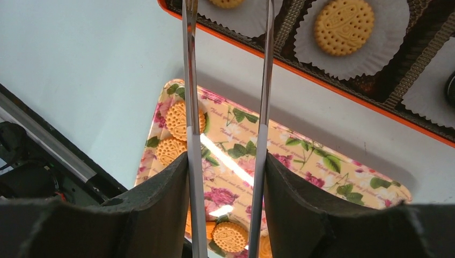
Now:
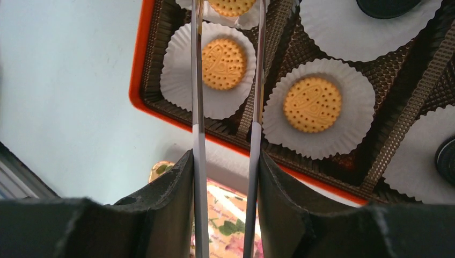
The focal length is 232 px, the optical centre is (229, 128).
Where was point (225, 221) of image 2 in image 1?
[235, 144]
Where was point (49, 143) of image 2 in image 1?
[33, 58]
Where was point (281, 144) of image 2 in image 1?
[311, 63]
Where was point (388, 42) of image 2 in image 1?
out of view
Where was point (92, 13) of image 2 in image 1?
out of view
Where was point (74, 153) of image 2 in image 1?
[66, 71]
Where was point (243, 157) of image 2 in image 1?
hidden
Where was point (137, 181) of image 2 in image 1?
[142, 104]
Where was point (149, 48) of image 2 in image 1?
out of view
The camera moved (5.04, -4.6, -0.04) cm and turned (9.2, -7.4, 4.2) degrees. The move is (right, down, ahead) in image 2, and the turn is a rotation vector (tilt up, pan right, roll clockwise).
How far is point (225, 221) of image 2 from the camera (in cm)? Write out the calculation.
Match in image 1: (235, 144)
Lens distortion: small
Corrected for the turn = (235, 144) rotated by (-9.2, 7.4, -4.2) degrees = (268, 181)
Disparity in x = 268 - 225 = 43 px
Pixels from centre = 268 - 229 = 39 px
Depth = (focal length * move right - pixels from centre * move ahead) / disparity = (232 * 5.04 - 39 * (-0.04)) / 43 = (1169.28 - (-1.56)) / 43 = 1170.84 / 43 = 27.2 cm
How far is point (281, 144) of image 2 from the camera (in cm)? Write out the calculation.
Match in image 1: (311, 63)
Lens distortion: small
Corrected for the turn = (311, 63) rotated by (-9.2, 7.4, -4.2) degrees = (339, 92)
Disparity in x = 339 - 281 = 58 px
Pixels from centre = 339 - 229 = 110 px
Depth = (focal length * move right - pixels from centre * move ahead) / disparity = (232 * 5.04 - 110 * (-0.04)) / 58 = (1169.28 - (-4.4)) / 58 = 1173.68 / 58 = 20.2 cm
